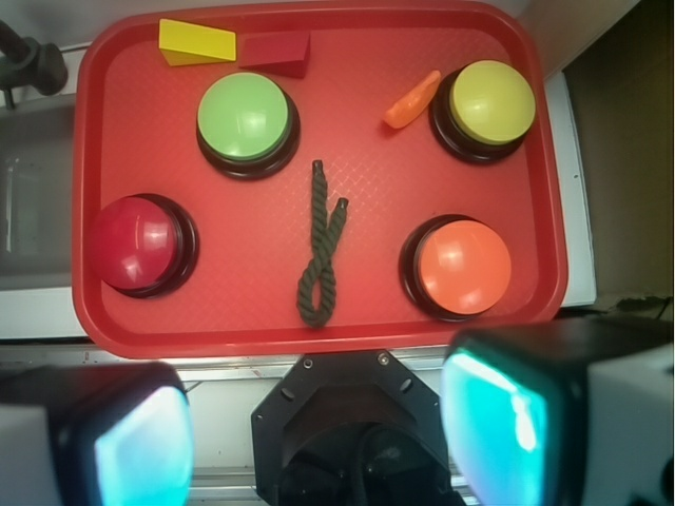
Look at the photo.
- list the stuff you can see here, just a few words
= tray, dome buttons, rope, blocks, orange carrot-shaped thing, gripper
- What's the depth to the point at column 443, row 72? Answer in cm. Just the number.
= 30.5
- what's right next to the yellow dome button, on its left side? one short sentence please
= a small orange carrot-shaped thing is next to it.
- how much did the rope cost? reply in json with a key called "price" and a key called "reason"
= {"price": null, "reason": "can't tell the price of the rope from a photo"}
